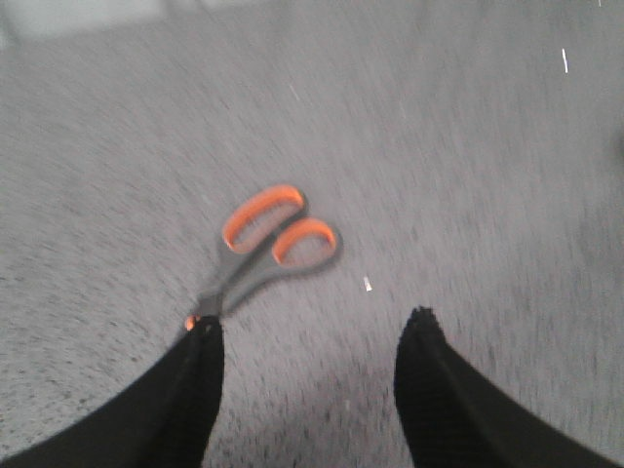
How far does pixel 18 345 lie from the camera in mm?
280

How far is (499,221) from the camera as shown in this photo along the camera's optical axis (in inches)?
13.62

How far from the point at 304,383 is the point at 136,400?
0.674 feet

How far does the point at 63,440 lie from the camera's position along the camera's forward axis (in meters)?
0.07

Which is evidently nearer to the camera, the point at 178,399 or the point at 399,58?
the point at 178,399

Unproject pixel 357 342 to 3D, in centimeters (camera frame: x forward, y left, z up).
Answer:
(28.5, -2.6, -7.6)

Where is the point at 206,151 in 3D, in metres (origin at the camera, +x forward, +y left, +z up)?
(0.385, 0.085, 0.050)

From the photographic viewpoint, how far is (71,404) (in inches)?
10.23

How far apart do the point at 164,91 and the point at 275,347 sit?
266 mm

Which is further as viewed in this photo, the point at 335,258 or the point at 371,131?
the point at 371,131

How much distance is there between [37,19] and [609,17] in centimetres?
60.8

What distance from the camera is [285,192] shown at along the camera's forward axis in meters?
0.35

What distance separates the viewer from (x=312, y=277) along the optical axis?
12.31 inches

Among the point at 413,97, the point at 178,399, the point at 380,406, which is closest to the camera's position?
the point at 178,399

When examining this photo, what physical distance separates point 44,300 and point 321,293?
0.560ft

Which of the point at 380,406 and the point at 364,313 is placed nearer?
the point at 380,406

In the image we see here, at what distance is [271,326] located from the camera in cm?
29.0

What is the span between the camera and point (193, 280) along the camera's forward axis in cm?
31.0

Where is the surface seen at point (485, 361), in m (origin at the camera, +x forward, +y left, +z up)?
(0.279, -0.099, -0.085)

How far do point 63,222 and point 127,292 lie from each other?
0.08 metres

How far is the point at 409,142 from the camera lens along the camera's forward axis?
397mm

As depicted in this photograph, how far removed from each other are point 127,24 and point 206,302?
0.35 m

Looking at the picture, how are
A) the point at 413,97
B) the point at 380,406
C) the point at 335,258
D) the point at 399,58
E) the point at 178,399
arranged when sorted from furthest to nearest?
the point at 399,58 → the point at 413,97 → the point at 335,258 → the point at 380,406 → the point at 178,399
